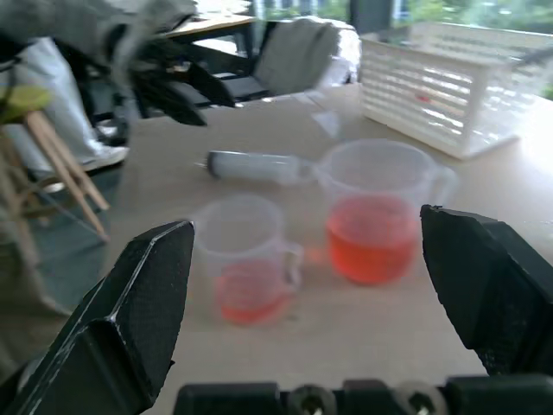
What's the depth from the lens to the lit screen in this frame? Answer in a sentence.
I can't find the lit screen in this picture.
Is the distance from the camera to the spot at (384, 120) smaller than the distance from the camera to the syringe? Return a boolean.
false
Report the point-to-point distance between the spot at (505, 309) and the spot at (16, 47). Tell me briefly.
Roughly 53.1 cm in a straight line.
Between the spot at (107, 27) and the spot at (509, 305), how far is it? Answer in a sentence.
I get 43.1 cm.
